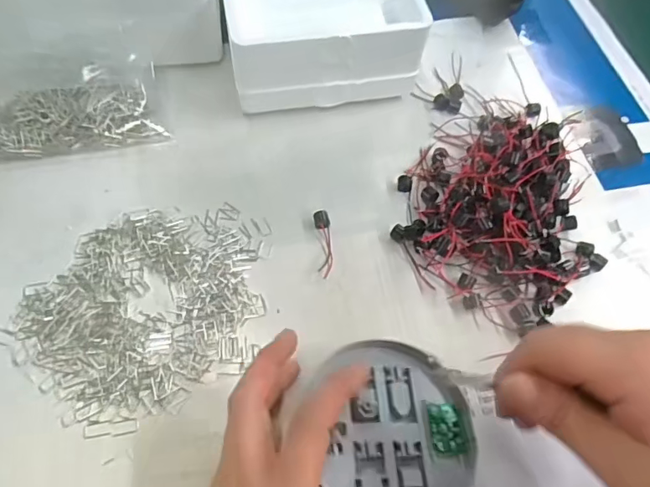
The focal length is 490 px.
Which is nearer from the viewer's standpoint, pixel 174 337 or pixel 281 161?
pixel 174 337

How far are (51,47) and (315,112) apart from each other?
0.725 ft

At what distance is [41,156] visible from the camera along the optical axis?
0.396m

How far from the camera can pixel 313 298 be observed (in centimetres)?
35.4

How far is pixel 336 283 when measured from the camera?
1.181 feet

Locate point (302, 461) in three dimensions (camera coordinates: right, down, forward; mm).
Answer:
(-11, 104, 235)

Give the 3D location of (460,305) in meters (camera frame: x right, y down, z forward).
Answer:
(0.097, 0.044, 0.354)

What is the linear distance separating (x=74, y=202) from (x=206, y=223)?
0.105 meters

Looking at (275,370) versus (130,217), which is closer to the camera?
(275,370)

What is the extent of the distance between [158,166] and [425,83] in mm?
252

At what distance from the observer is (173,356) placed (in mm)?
327

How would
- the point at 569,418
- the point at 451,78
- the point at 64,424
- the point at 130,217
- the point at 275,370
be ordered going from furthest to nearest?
the point at 451,78
the point at 130,217
the point at 64,424
the point at 275,370
the point at 569,418

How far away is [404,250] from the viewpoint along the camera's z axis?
37.2 centimetres

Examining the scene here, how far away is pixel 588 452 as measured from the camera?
21.2cm

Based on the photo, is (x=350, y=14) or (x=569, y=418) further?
(x=350, y=14)

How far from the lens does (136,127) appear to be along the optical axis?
0.414 m

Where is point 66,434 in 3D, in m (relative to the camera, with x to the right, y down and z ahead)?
(-0.159, 0.117, 0.302)

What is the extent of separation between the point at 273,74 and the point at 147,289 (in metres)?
0.187

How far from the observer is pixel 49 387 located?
31.4 cm

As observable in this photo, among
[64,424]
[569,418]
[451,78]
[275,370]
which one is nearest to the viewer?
[569,418]

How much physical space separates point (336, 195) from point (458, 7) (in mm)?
256

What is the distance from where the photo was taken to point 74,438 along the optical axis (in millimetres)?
301

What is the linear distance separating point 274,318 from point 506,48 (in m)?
0.354
